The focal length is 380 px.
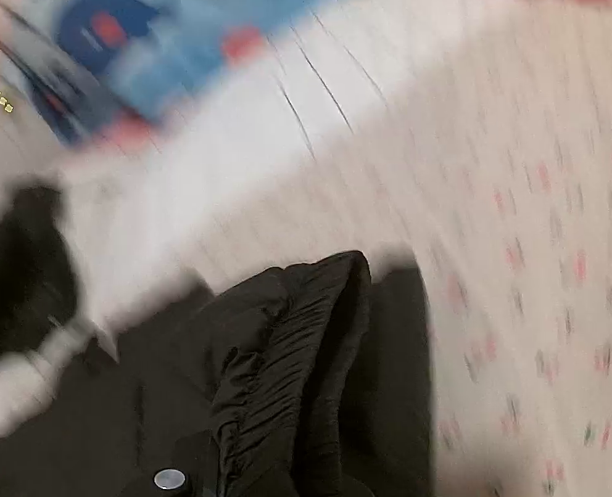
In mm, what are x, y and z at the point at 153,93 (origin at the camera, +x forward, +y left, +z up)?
(748, 317, 356)

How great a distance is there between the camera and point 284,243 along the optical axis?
1.095ft

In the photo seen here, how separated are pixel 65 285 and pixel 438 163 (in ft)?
1.970

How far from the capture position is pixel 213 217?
0.456 m

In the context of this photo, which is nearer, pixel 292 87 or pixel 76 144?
pixel 292 87

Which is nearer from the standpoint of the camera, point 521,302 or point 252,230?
point 521,302

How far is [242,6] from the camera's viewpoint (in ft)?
2.237

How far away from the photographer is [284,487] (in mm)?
66

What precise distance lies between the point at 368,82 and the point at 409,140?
15.8 centimetres

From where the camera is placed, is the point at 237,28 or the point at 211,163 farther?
the point at 237,28

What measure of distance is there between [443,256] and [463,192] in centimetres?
5.3

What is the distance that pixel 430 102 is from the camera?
0.337 metres

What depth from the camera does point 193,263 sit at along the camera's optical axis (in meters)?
0.411

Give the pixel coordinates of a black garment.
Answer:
(289,352)

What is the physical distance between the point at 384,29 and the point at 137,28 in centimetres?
52.3

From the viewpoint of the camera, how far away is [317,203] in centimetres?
34.6

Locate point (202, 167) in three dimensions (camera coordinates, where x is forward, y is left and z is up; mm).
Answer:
(537, 148, 122)

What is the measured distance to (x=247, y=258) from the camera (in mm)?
357
